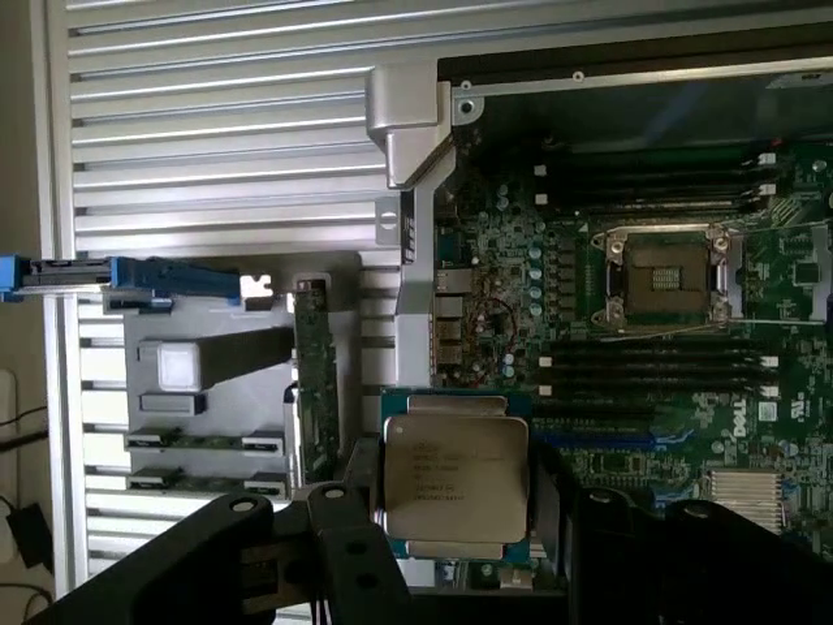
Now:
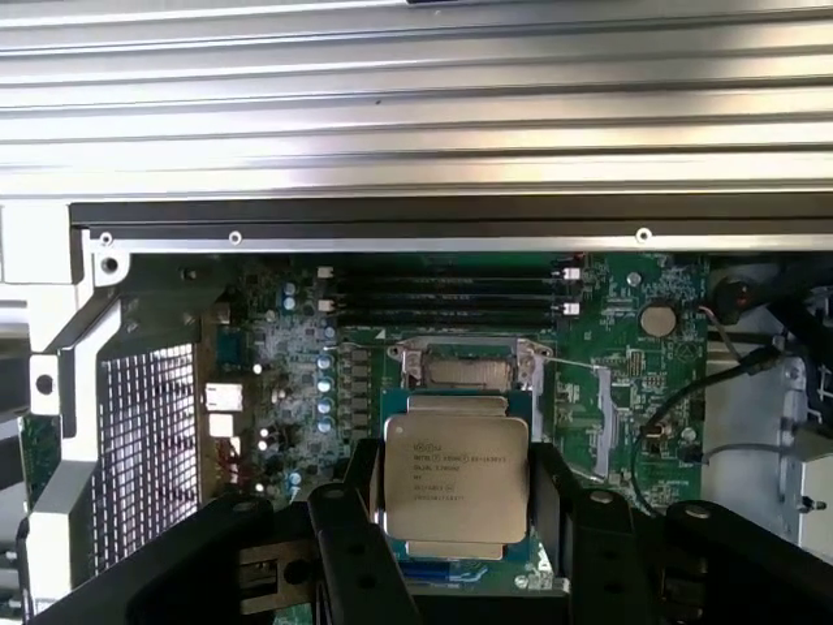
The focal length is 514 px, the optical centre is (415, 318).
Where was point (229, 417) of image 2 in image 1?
[460, 298]
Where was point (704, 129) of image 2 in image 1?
out of view
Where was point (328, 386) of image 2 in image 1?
[539, 274]
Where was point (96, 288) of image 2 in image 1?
[453, 127]
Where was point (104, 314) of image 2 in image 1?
[440, 160]
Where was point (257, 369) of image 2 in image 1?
[474, 261]
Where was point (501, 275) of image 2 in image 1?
[695, 169]
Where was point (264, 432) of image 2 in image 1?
[481, 318]
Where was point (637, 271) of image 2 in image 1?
[822, 158]
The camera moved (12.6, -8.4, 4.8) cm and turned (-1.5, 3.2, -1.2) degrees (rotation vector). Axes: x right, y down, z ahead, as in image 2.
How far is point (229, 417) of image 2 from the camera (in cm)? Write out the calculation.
In image 1: (460, 298)
Lens distortion: small
Without the rotation = (460, 298) rotated by (1.5, -3.2, 1.2) degrees = (432, 285)
Shift in x = 432 − 229 = 203 px
Pixels from centre = 432 − 415 = 17 px
Depth = (focal length × move right − pixels from centre × move ahead) ÷ shift = (514 × 12.6 − 17 × 4.8) ÷ 203 = (6476.4 − 81.6) ÷ 203 = 6394.8 ÷ 203 = 31.5 cm
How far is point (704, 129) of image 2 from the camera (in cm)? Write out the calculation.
In image 1: out of view, so can't triangulate
Depth ≈ 32.1 cm
